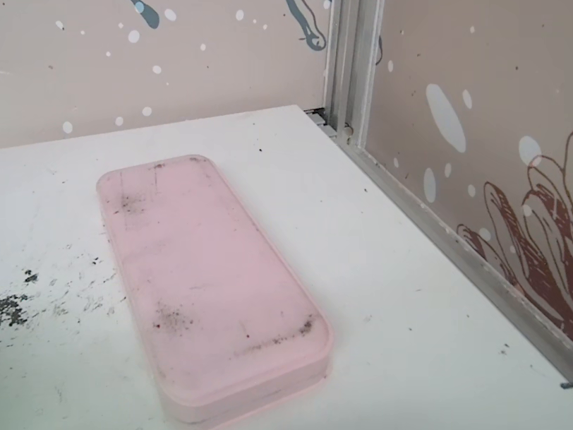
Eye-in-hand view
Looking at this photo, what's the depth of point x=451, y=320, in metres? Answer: approx. 0.284 m
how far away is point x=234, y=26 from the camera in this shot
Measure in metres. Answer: approx. 0.472 m
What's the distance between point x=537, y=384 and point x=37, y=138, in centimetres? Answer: approx. 44.6 cm
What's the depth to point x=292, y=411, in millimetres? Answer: approx. 230 mm
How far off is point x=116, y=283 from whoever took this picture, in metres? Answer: approx. 0.292 m
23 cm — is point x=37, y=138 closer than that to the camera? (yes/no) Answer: no
